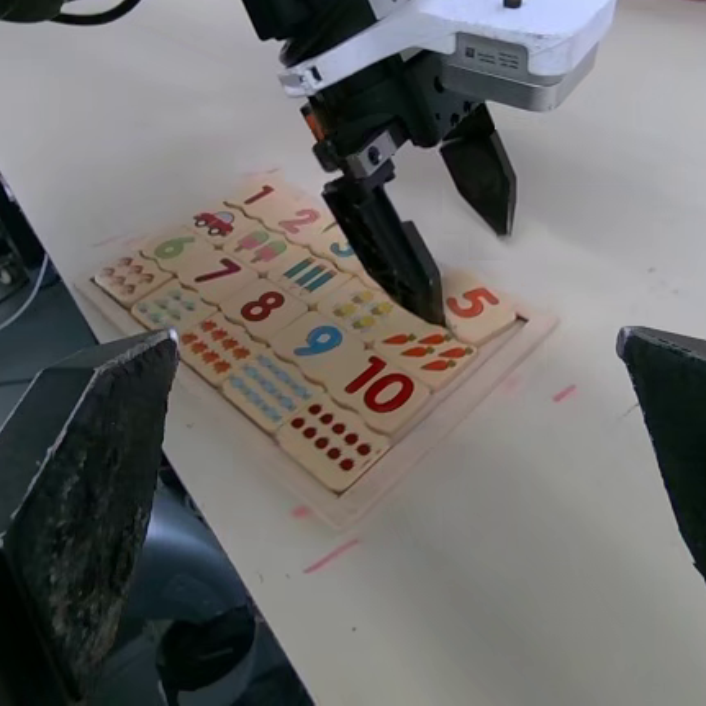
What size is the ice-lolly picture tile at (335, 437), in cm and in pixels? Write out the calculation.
True size ~ 2.7 cm
Opposite edges: (308, 469), (355, 414)
Size in the image = sqrt((355 - 308)**2 + (469 - 414)**2) = 72 px
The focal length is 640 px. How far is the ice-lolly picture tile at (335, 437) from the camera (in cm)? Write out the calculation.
Depth = focal length * true size / size in the image = 640 * 2.7 / 72 = 24.0 cm
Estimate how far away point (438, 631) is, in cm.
18.5
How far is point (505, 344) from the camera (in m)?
0.262
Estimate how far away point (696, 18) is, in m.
0.481
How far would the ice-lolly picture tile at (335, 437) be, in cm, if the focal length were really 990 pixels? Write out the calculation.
Depth = focal length * true size / size in the image = 990 * 2.7 / 72 = 37.1 cm
